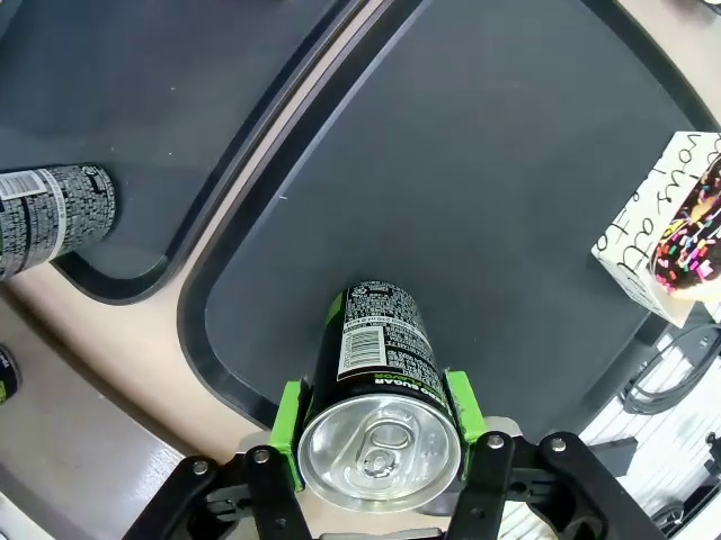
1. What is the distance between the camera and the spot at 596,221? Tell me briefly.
Roughly 213 mm.
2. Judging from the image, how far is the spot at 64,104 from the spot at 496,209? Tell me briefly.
Around 277 mm, point to point.
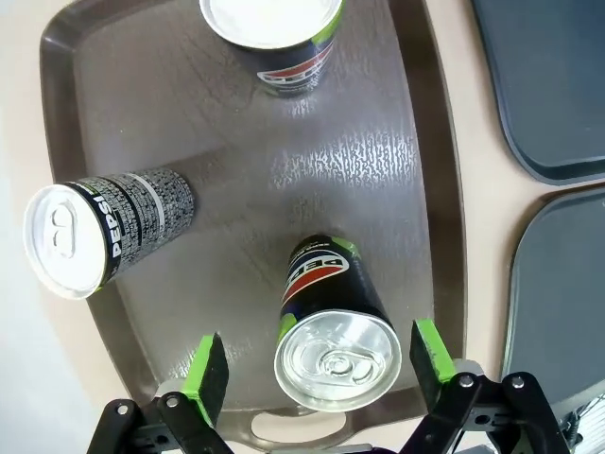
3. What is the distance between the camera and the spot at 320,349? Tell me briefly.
Roughly 126 mm.
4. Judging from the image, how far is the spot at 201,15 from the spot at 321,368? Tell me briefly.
Around 235 mm, point to point.
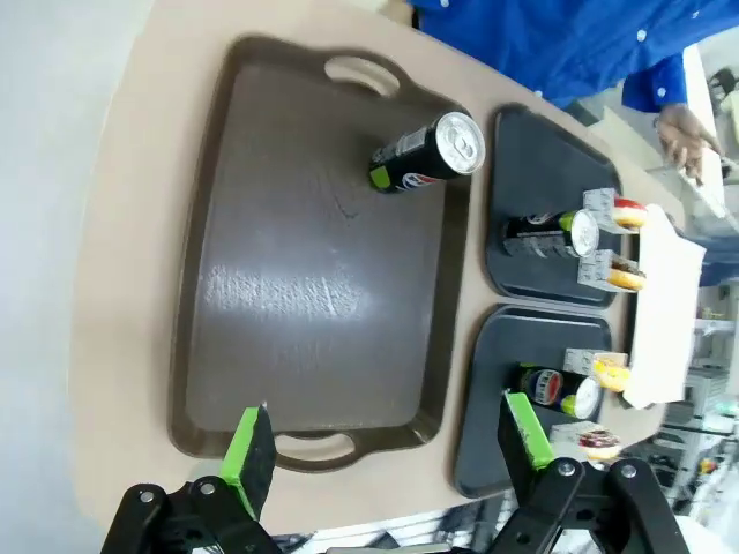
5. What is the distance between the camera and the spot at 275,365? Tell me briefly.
Roughly 377 mm.
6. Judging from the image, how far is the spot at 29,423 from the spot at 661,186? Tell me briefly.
Around 1134 mm, point to point.
